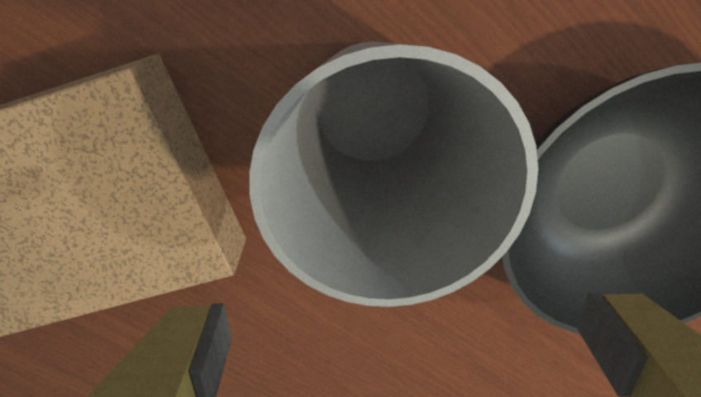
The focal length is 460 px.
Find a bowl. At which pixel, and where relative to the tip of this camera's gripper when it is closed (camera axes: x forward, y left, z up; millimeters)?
(617, 202), offset (154, -128, 19)

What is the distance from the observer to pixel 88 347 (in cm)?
27.8

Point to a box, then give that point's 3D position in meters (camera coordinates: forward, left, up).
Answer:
[106,198], at (0.196, 0.104, 0.000)

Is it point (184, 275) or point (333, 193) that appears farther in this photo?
point (184, 275)

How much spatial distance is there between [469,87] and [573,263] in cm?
15.2

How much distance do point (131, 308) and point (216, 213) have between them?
9.9 centimetres

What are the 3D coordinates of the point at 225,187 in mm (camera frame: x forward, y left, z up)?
(232, 64, 6)

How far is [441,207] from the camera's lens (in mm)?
176

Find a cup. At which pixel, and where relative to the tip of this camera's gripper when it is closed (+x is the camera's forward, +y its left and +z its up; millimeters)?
(393, 174), offset (127, -10, 32)

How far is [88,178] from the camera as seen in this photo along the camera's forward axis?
0.19 metres

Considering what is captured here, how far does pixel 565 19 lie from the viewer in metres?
0.20

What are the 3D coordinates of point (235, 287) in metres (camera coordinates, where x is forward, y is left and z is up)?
(0.261, 0.066, -0.051)

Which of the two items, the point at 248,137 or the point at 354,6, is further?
the point at 248,137

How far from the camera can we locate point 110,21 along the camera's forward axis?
0.641 ft

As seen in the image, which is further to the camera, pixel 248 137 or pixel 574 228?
pixel 574 228

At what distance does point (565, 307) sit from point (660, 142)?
0.304 ft

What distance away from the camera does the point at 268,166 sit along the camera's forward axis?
0.14 metres

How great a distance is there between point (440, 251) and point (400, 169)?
6.0 cm

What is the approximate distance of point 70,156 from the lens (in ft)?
0.61

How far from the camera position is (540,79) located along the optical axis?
211 millimetres
